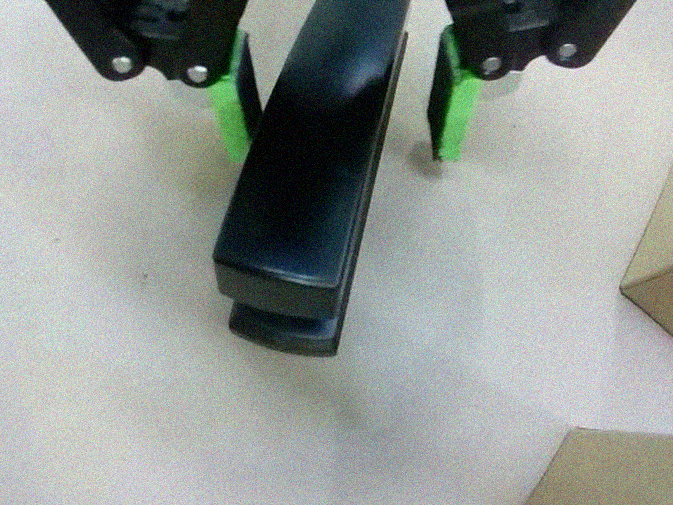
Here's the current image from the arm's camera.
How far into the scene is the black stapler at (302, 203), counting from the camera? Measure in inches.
About 4.1 inches from the camera.
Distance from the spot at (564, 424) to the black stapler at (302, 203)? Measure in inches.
It's about 4.3 inches.
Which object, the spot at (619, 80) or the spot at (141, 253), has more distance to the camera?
The spot at (619, 80) is the more distant one.
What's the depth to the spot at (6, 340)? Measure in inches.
5.6 inches, roughly.
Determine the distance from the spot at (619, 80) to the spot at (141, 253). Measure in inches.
About 7.9 inches, straight-line.
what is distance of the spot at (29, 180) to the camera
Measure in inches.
6.2 inches from the camera.
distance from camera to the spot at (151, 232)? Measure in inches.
Approximately 6.1 inches.
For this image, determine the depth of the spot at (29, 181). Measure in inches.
Approximately 6.2 inches.
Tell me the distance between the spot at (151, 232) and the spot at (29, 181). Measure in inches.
approx 2.2 inches
